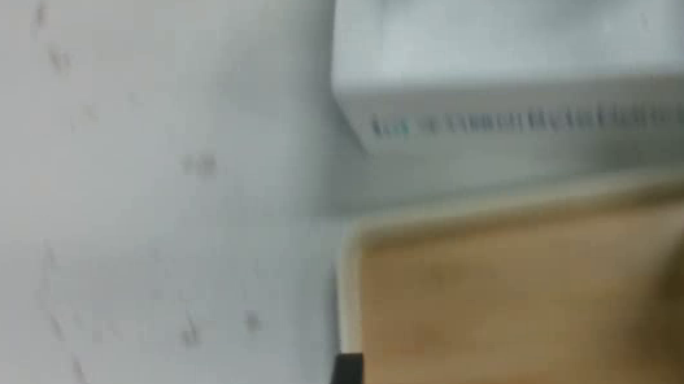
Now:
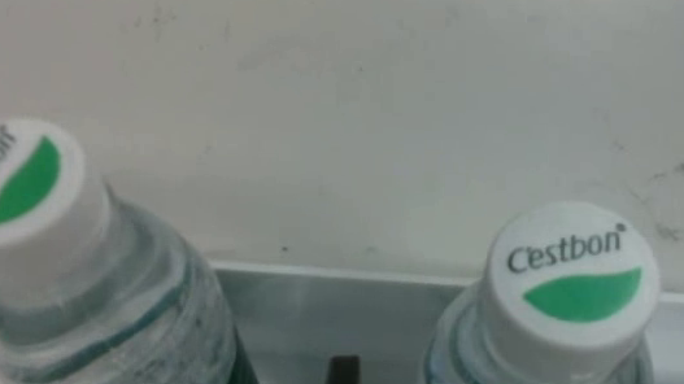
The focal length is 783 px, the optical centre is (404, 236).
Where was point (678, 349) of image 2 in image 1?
out of view
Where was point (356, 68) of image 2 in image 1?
out of view
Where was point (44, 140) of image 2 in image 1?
out of view
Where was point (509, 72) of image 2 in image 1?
out of view
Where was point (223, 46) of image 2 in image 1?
out of view
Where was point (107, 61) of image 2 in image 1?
out of view
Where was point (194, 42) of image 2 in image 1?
out of view
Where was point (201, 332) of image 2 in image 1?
out of view
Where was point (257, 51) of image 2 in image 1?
out of view
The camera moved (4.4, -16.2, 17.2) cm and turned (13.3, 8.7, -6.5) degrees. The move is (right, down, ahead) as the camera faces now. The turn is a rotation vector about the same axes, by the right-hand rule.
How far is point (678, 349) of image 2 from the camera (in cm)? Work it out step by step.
In image 1: out of view, so can't triangulate
Estimated depth: about 29.6 cm
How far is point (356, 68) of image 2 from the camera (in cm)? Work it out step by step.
In image 1: out of view, so can't triangulate
Estimated depth: about 41.6 cm
